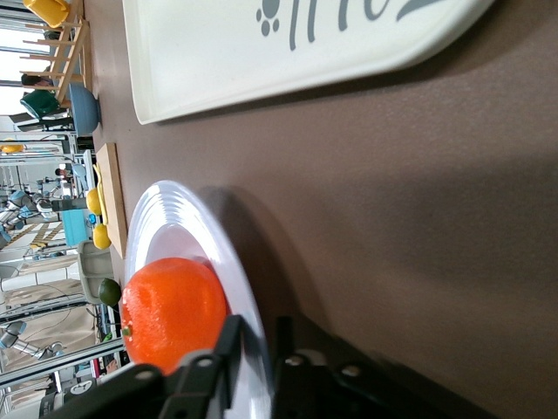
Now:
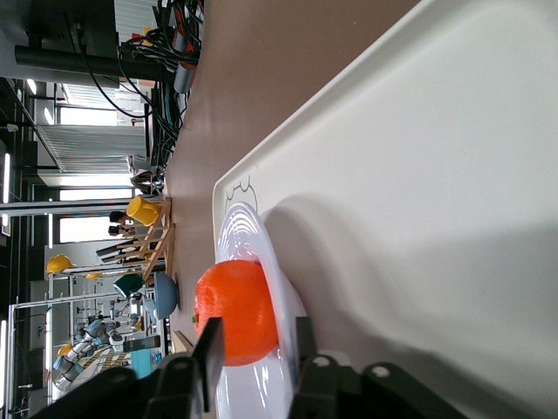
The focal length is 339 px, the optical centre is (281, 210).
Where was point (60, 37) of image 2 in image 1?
out of view
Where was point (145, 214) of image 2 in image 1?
[49, 8]
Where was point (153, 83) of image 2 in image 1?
out of view
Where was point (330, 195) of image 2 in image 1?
out of view
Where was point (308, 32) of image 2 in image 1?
out of view
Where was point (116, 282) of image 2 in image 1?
[23, 98]
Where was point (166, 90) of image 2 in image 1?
out of view
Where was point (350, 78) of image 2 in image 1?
out of view
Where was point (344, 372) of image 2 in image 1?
on the gripper
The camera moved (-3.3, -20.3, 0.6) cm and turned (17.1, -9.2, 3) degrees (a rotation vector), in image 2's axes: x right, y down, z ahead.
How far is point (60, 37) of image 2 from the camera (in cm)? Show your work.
In image 1: out of view, so can't triangulate
Depth by eye ≈ 73.0 cm
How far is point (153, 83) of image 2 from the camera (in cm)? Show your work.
In image 1: out of view, so can't triangulate
Depth by eye ≈ 91.8 cm
